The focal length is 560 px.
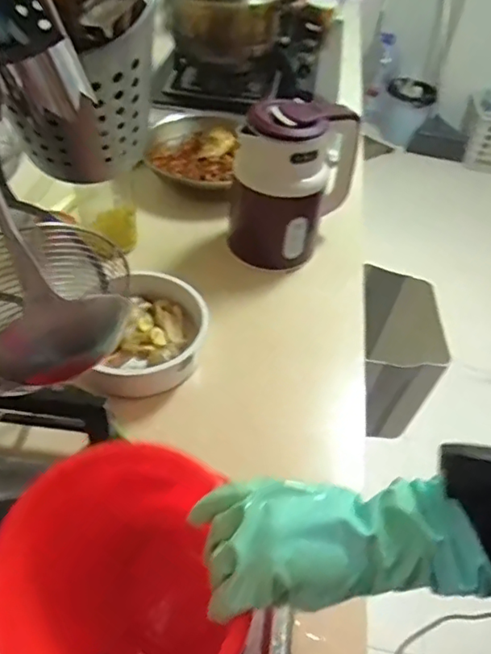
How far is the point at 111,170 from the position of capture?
1.360 feet

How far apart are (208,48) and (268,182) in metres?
0.68

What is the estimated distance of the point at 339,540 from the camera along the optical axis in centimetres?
37.5

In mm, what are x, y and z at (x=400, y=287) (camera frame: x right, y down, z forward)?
(287, -72, 1039)

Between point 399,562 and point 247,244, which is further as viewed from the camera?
point 247,244

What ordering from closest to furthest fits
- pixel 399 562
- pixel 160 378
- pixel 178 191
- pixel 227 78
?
1. pixel 399 562
2. pixel 160 378
3. pixel 178 191
4. pixel 227 78

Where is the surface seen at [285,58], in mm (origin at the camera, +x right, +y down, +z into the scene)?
(140, -953, 1994)

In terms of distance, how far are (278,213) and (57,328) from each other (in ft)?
2.18

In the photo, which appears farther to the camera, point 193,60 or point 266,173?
point 193,60

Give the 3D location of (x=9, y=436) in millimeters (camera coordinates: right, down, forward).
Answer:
(-285, 133, 674)

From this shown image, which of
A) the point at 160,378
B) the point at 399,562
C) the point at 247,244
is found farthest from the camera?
the point at 247,244

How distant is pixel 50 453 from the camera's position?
2.182 ft

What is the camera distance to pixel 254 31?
4.172ft

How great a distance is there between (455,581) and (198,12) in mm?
1277

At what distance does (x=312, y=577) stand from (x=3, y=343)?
251 millimetres

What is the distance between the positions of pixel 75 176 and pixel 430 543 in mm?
358

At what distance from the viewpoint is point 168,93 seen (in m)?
1.47

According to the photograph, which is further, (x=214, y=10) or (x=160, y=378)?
(x=214, y=10)

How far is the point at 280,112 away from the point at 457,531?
642 mm

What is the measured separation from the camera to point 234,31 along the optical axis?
1.27 meters

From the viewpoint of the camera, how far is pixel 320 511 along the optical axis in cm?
39.3

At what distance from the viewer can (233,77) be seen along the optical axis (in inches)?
54.59

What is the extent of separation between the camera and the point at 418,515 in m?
0.37
